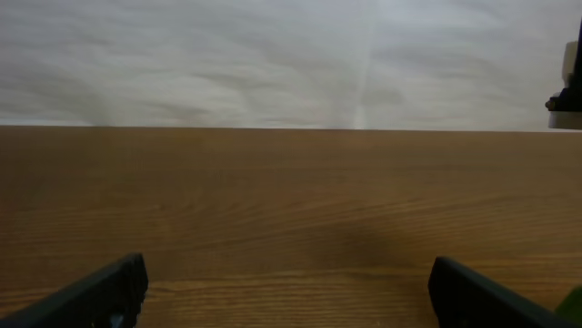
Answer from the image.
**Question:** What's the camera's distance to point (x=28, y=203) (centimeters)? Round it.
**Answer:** 38 cm.

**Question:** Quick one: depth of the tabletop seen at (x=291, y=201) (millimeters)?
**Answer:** 420 mm.

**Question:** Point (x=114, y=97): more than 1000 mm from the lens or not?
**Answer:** No.

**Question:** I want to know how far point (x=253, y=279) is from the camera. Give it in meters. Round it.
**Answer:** 0.30 m.

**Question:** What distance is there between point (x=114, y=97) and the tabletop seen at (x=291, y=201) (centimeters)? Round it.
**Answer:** 42 cm.

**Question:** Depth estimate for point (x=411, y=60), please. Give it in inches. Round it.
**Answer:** 24 in.

